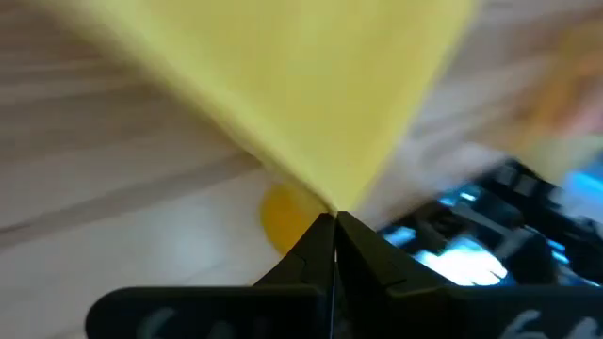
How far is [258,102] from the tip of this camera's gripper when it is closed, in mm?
79

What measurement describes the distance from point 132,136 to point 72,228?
0.176 ft

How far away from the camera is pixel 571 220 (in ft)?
2.08

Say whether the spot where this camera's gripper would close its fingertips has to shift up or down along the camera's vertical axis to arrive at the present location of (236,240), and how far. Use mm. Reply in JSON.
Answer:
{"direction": "down", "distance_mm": 27}

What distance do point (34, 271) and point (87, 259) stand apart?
2.0cm

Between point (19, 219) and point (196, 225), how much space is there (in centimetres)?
7.9

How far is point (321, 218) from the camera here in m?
0.10

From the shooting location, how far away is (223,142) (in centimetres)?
16.2

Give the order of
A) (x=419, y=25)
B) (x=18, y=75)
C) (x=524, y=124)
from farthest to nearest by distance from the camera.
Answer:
(x=524, y=124) > (x=419, y=25) > (x=18, y=75)

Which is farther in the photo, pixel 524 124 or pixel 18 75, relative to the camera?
pixel 524 124

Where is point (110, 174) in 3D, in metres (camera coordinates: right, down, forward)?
(-0.089, 0.001, 0.139)

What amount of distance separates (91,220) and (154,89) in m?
0.07

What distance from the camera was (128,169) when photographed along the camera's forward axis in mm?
142

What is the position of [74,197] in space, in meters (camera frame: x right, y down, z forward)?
(-0.103, 0.011, 0.135)

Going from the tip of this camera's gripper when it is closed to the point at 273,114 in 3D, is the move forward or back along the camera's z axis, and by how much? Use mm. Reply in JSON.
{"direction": "forward", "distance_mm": 54}

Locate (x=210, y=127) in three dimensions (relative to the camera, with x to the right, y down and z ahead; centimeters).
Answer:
(-4.7, -2.3, 15.3)

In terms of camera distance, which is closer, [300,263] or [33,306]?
[300,263]

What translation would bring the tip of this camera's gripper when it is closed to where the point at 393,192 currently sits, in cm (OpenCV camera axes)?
(7.5, 0.0, 18.3)

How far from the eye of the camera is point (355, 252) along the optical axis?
76 millimetres

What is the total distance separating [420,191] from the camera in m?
0.32

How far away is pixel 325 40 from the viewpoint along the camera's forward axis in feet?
0.52

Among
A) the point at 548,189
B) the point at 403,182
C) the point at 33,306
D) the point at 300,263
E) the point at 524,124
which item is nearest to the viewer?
the point at 300,263

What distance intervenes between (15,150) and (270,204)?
5.05 inches

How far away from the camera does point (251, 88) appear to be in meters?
0.15

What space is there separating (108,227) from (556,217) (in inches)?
31.84

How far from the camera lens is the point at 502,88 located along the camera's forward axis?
30.3 centimetres

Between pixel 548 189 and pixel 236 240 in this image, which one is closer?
pixel 236 240
